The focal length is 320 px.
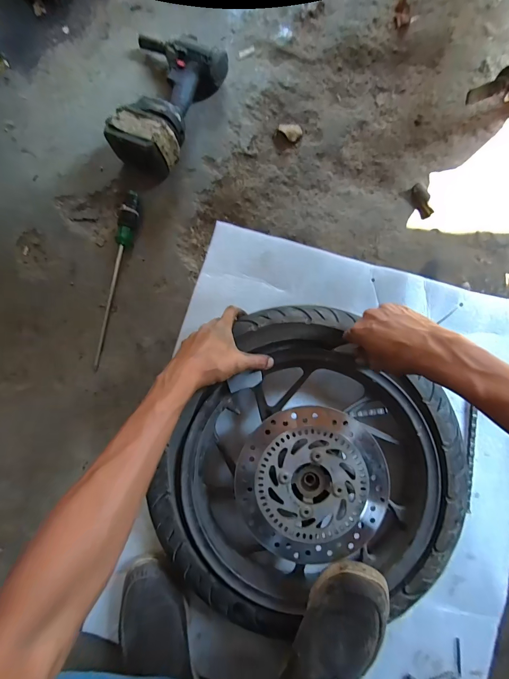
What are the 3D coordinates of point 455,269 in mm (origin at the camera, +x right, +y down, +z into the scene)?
(385, -135, 616)

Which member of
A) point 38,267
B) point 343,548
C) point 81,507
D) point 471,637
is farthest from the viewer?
point 38,267

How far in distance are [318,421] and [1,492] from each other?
58.2cm

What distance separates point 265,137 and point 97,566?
0.728 meters

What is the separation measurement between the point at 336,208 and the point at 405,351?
38.6 cm

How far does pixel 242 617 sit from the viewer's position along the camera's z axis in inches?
18.56

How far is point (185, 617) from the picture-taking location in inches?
20.29

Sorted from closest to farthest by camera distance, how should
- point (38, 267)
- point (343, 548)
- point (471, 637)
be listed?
1. point (343, 548)
2. point (471, 637)
3. point (38, 267)

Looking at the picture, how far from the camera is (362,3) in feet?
2.229

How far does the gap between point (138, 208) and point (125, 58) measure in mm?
363

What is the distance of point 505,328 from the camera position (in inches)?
22.04

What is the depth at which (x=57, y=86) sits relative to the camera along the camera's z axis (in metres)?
0.679

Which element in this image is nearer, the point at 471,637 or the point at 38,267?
the point at 471,637

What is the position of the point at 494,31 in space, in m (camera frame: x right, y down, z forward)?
(0.499, -0.640, 0.666)

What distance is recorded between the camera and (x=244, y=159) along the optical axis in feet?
2.106

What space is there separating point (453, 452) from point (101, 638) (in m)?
0.638

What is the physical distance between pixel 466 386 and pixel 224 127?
0.636 meters

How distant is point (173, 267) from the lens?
0.610 m

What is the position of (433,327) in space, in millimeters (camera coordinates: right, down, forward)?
(201, -14, 361)

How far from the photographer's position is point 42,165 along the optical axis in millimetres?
656

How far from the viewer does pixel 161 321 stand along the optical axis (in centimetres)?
59.4

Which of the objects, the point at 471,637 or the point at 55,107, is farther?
the point at 55,107

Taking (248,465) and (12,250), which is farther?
(12,250)
